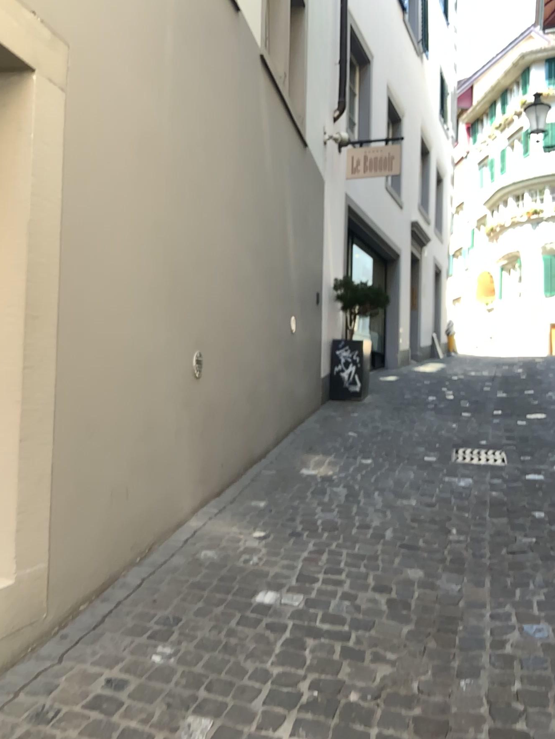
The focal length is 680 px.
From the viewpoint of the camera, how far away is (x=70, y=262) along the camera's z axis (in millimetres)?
2529

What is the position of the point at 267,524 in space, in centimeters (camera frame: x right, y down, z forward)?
(-5, 84, 365)

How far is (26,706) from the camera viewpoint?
2008mm

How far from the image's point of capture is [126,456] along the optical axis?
300 centimetres

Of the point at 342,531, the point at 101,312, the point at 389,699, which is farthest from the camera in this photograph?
the point at 342,531

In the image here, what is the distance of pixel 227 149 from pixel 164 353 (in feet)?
5.47

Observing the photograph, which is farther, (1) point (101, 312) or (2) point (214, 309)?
(2) point (214, 309)

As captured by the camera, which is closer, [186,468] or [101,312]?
[101,312]

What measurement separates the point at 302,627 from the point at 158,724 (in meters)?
0.71

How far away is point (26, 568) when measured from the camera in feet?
7.51

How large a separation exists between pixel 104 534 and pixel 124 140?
1673 millimetres

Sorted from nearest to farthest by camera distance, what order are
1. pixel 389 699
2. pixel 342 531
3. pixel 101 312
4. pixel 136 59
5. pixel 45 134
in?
pixel 389 699, pixel 45 134, pixel 101 312, pixel 136 59, pixel 342 531

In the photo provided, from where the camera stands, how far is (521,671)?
221cm

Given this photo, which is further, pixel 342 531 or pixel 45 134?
pixel 342 531

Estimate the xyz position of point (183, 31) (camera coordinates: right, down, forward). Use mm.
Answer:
(-491, -1762, 3494)

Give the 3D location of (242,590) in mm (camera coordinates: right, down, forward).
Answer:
(-145, 922, 2822)

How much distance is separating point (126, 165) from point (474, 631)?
92.2 inches

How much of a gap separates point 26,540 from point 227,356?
2312mm

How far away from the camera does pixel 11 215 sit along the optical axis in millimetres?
2299

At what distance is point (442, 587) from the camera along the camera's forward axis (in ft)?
9.41

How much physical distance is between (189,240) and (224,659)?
2194mm

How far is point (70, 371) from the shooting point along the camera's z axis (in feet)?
8.38

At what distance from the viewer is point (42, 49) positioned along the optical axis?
2.31m
